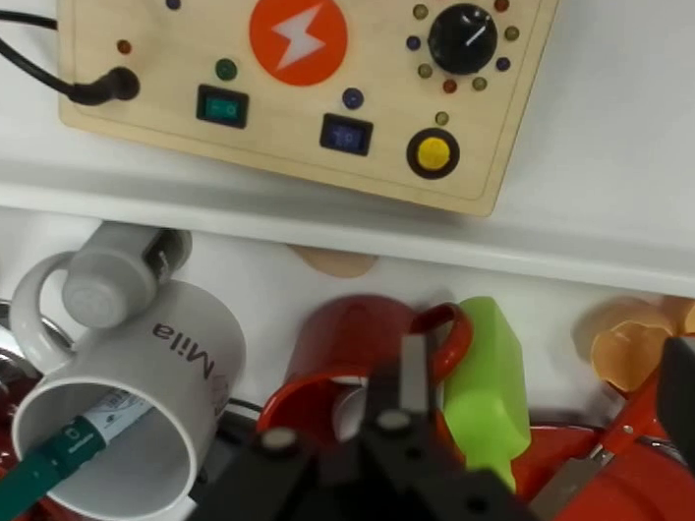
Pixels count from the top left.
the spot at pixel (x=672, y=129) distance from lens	12.4 inches
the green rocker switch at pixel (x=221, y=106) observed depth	12.3 inches
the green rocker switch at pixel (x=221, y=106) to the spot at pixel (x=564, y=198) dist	6.3 inches
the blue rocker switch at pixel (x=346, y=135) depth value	12.2 inches
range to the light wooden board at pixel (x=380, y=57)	11.6 inches
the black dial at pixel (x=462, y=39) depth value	11.0 inches
